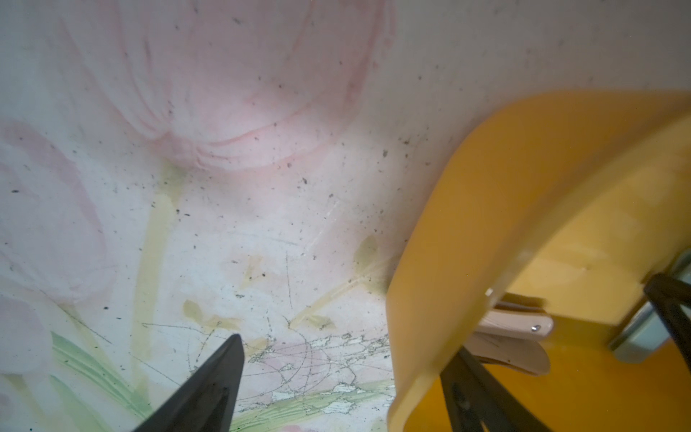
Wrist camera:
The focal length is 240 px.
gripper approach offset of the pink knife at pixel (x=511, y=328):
1.6 in.
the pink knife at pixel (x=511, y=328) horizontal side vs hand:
Right.
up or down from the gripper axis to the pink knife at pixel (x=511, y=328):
Down.
